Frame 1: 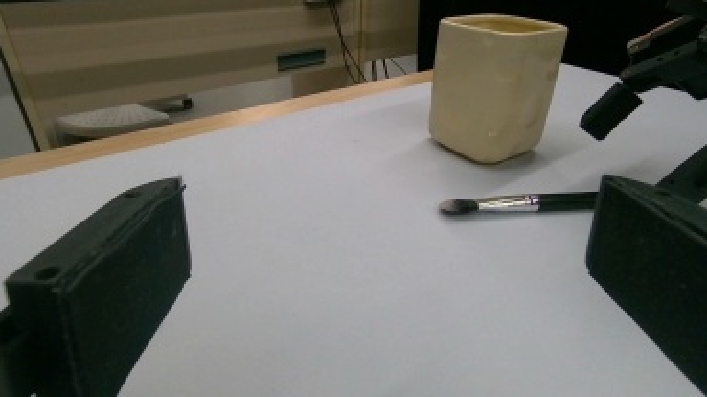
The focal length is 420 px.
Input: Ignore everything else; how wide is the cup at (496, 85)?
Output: Approximately 9.7cm
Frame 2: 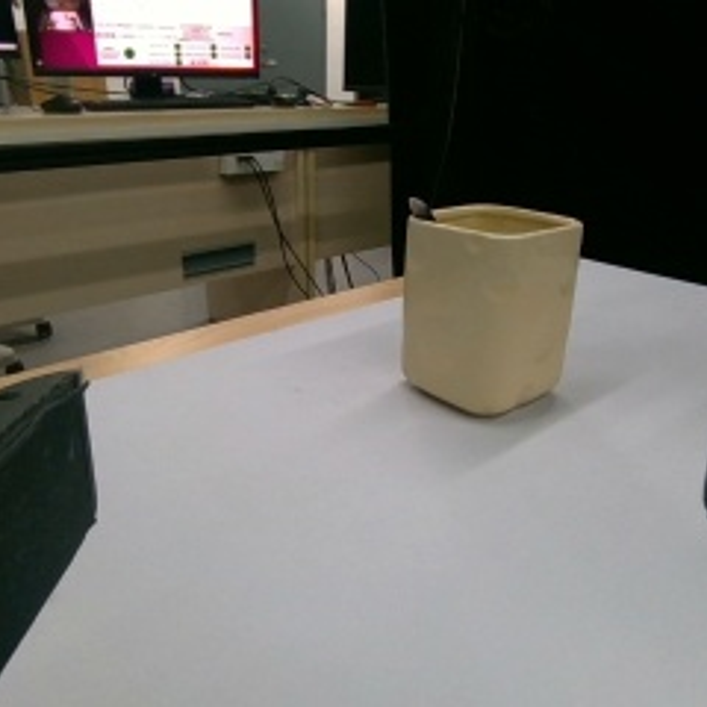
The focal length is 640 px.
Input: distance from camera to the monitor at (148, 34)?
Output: Approximately 169.5cm
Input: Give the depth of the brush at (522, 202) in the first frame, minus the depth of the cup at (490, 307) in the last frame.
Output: -5.6cm
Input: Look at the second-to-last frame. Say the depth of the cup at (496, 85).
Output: Approximately 31.8cm
